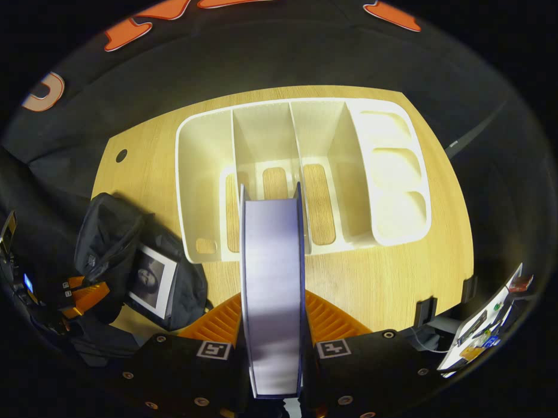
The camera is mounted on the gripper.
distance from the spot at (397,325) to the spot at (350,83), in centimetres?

74.0 cm

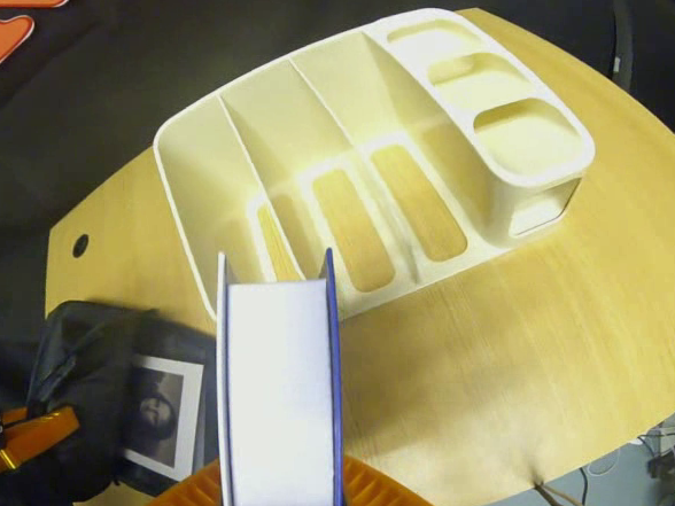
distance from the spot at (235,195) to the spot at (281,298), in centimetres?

37.2 cm

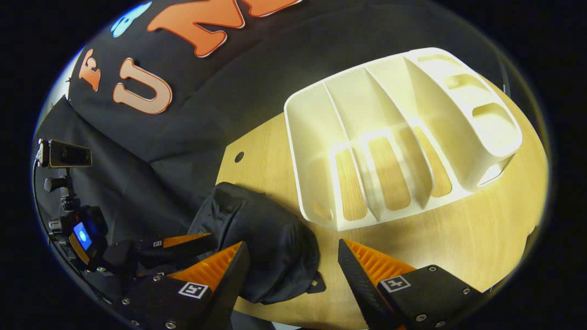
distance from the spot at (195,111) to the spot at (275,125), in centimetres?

33.1 cm

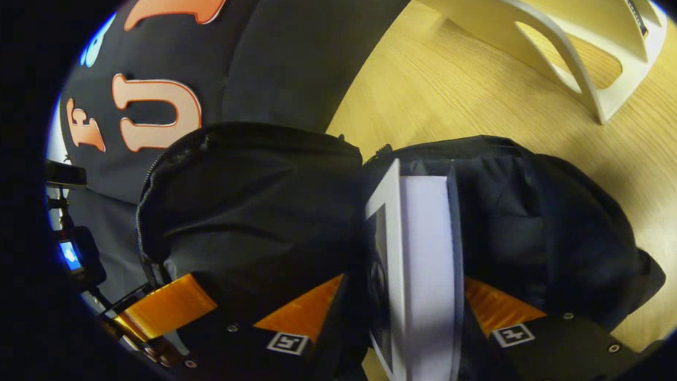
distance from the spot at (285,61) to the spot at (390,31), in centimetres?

25.6 cm

